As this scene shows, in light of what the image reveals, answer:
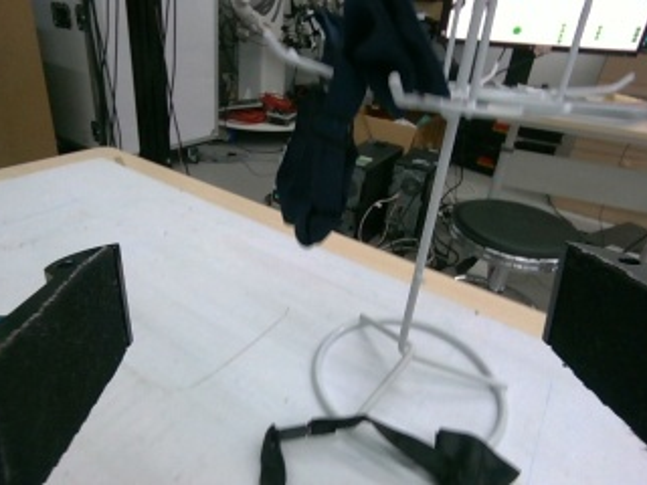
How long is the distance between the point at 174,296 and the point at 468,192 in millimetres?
2274

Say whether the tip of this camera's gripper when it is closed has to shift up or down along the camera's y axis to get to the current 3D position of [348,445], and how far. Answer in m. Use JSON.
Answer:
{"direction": "down", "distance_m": 0.119}

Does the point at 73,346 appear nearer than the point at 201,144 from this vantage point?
Yes

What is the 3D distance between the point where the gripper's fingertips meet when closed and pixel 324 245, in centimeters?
40.7

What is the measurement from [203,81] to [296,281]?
7.636 feet

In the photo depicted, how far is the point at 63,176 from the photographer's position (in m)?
0.59

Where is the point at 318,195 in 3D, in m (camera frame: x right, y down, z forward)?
(-0.003, -0.023, 0.215)

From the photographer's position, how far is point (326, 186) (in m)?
0.21

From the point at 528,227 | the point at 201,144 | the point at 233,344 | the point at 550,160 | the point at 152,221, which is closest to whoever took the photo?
the point at 233,344

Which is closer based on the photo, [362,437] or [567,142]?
[362,437]

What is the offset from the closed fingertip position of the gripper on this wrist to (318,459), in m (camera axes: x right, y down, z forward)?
(-0.003, 0.123, 0.149)

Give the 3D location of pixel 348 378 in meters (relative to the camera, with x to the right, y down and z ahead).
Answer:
(0.018, 0.099, 0.321)

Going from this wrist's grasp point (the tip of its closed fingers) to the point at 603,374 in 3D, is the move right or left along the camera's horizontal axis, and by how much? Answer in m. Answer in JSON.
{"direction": "right", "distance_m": 0.048}

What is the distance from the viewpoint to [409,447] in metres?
0.26

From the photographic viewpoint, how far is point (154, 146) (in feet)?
4.80

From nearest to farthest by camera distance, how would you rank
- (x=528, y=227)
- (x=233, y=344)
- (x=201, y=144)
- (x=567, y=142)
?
(x=233, y=344) → (x=528, y=227) → (x=567, y=142) → (x=201, y=144)

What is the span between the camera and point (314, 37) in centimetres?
288.0

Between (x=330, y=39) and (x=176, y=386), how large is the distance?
239mm

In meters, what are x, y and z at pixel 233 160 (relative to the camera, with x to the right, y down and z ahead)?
(-0.551, -0.498, 2.636)

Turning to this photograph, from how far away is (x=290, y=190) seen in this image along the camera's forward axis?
23.1 cm

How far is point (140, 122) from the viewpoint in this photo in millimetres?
1449

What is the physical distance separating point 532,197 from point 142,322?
1.84m

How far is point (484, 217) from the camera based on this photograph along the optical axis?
116.0cm

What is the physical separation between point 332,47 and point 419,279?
0.15 m

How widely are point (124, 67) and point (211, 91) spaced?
31.54 inches

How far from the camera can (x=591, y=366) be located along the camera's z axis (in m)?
0.08

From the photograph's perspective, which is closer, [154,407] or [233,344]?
[154,407]
